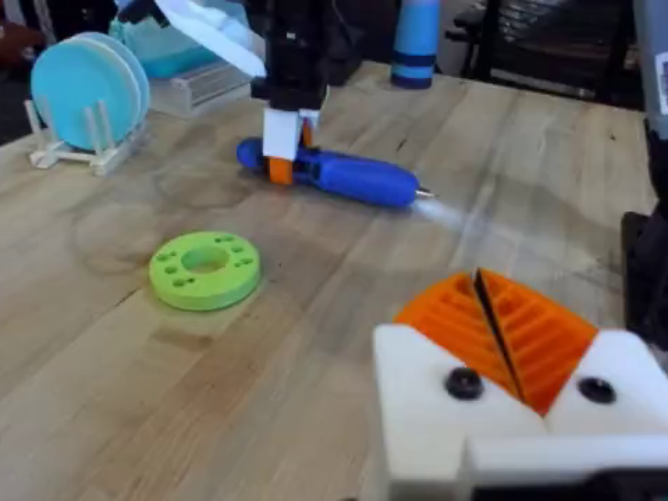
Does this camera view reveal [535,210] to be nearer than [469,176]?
Yes

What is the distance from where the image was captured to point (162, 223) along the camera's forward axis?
20.04 inches

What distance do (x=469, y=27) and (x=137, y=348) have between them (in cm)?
181.7

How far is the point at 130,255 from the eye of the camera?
465 millimetres

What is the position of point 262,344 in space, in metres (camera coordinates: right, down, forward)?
(-0.053, 0.071, 0.382)

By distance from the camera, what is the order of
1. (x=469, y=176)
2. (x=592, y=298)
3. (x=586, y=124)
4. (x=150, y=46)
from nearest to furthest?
(x=592, y=298) → (x=469, y=176) → (x=150, y=46) → (x=586, y=124)

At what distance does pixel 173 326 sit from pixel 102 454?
0.357ft

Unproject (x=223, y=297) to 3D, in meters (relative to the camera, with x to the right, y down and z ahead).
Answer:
(-0.087, 0.037, 0.402)

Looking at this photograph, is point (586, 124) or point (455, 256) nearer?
point (455, 256)

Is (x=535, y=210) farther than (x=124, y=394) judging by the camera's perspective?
Yes

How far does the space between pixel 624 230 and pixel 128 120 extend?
55.8 cm

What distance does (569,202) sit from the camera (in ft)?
1.909

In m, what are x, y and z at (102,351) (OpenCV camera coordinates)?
(-0.167, 0.073, 0.372)

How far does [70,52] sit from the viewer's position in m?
0.567

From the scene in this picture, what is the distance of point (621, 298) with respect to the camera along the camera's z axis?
1.461ft

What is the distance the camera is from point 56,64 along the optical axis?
573 mm

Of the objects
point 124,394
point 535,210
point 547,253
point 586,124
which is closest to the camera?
point 124,394

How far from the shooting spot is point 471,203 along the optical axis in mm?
568

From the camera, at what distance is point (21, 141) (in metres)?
0.643

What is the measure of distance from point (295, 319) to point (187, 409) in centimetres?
10.9

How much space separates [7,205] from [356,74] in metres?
0.607

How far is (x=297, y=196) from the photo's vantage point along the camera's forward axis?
0.560 meters

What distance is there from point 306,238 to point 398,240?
91 mm
